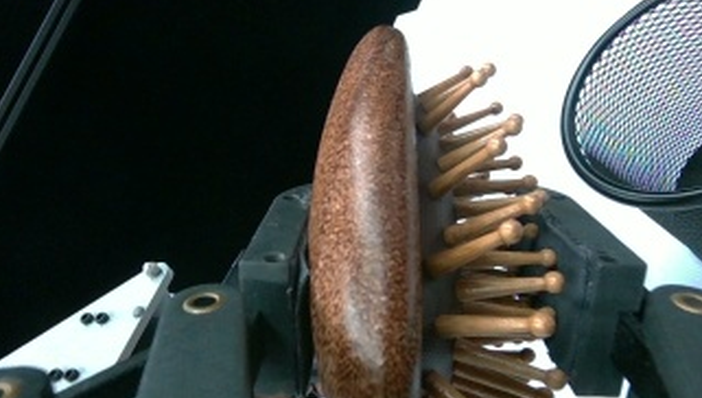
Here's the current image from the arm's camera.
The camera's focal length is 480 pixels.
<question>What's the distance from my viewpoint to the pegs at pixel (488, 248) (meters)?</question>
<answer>approx. 0.081 m</answer>
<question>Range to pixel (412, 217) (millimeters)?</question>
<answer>approx. 66 mm</answer>
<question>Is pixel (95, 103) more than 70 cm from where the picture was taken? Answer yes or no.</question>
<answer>yes</answer>
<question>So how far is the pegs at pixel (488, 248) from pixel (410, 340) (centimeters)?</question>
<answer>approx. 2.7 cm</answer>
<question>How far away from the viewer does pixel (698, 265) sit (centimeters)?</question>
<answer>approx. 21.1 cm</answer>
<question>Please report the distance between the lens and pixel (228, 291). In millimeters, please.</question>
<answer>approx. 74 mm</answer>
